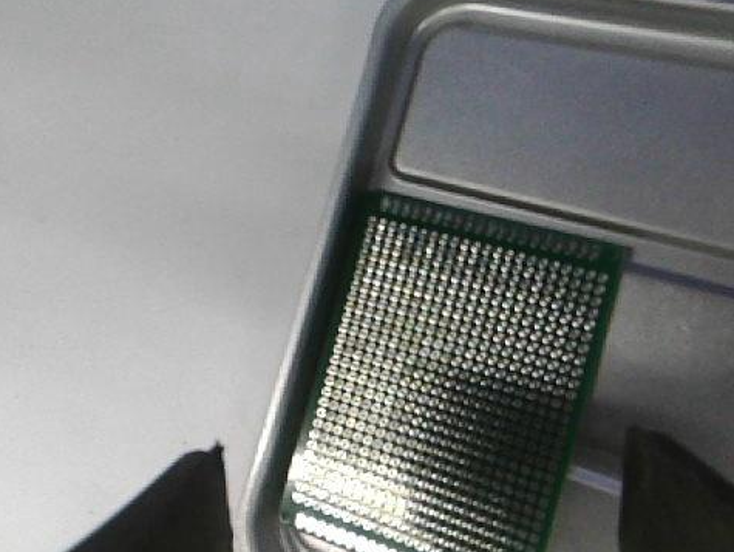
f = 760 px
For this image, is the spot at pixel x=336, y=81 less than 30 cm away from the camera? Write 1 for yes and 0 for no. 1
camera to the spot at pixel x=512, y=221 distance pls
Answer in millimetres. ~167 mm
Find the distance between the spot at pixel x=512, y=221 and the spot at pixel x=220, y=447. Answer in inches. ~3.6 in
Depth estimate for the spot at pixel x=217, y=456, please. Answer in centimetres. ~11.1 cm
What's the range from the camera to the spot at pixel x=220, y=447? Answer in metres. ~0.191 m
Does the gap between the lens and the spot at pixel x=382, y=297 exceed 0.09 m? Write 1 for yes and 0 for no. 1
